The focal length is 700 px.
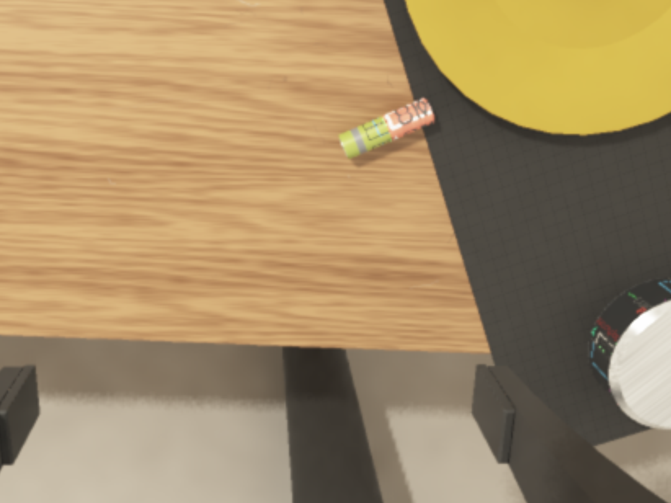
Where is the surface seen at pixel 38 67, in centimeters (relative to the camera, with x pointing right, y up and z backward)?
(-15.9, 9.8, -35.8)

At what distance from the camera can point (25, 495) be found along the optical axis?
30.08 inches

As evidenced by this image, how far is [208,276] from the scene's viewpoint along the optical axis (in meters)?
0.41

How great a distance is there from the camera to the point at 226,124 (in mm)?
380

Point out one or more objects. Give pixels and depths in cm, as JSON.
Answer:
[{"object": "plate", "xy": [591, 22], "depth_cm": 37.7}, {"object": "battery", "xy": [387, 128], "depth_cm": 37.5}]

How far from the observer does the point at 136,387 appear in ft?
3.25

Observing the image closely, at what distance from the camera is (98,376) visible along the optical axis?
100.8cm

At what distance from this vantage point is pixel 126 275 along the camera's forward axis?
404 mm

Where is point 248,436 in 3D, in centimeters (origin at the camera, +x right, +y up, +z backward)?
(-11.3, -23.8, -91.1)

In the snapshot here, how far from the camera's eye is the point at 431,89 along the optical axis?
0.38m

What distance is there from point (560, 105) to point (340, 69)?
0.386 feet

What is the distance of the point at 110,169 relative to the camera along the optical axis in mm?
381
